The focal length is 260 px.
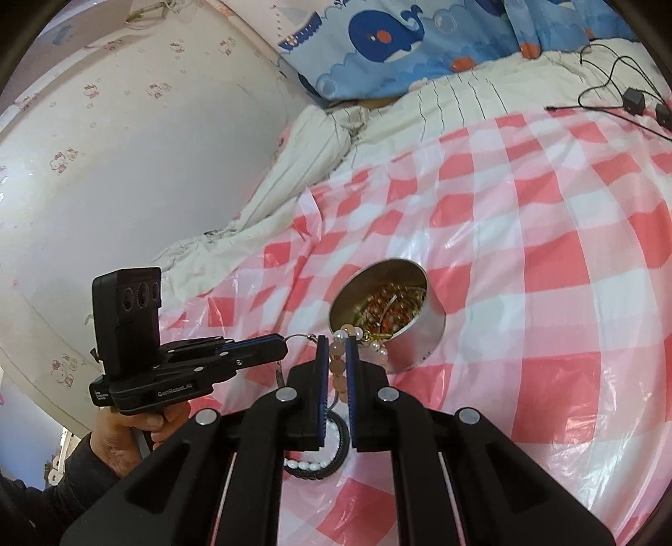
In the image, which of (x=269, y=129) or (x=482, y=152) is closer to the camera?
(x=482, y=152)

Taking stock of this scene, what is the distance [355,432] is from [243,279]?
45.3 centimetres

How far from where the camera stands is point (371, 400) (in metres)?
0.081

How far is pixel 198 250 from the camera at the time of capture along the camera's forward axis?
2.071 ft

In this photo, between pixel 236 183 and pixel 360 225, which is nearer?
pixel 360 225

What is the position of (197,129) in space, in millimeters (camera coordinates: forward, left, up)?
(843, 595, 649)

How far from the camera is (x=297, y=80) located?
2.714 ft

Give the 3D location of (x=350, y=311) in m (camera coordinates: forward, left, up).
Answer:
(0.268, -0.013, -0.030)

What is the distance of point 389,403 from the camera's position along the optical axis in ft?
0.249

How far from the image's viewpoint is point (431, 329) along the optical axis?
0.199 meters

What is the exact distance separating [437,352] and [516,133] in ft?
1.201

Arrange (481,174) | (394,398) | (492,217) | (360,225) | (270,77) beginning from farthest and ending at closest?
(270,77) → (360,225) → (481,174) → (492,217) → (394,398)

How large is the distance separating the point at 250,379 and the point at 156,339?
15.6 centimetres

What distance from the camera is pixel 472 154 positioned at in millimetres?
326

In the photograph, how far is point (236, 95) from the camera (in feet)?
3.032

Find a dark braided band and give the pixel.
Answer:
(344, 444)

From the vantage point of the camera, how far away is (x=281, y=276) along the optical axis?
45.7cm

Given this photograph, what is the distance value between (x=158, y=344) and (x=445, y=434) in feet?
0.788
